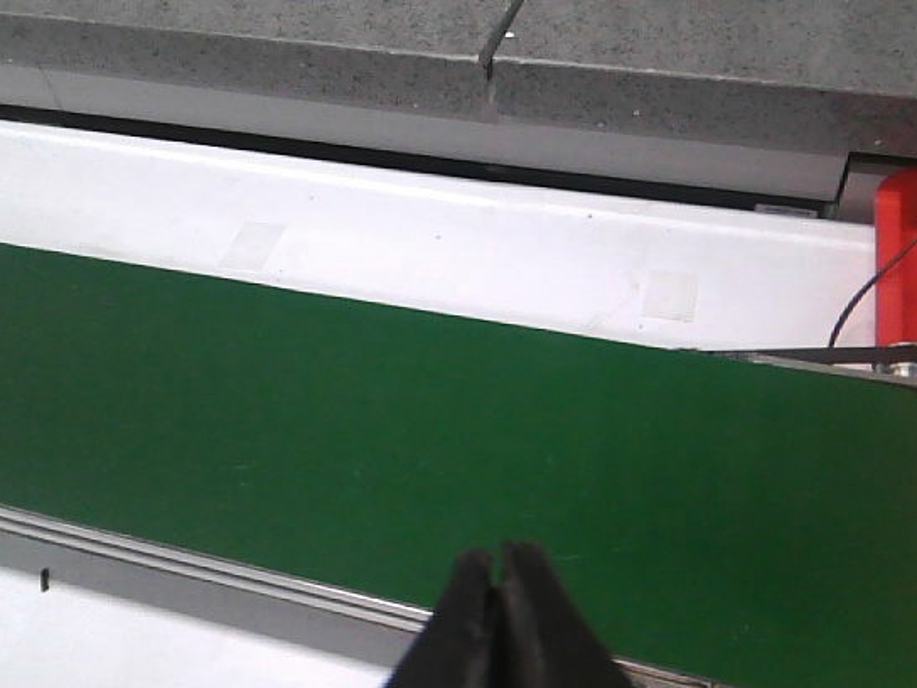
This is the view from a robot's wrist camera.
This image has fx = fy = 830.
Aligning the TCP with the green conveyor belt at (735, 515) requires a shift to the right.
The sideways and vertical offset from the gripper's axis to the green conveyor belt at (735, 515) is 90 mm right and 90 mm down.
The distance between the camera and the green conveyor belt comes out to 324 mm.
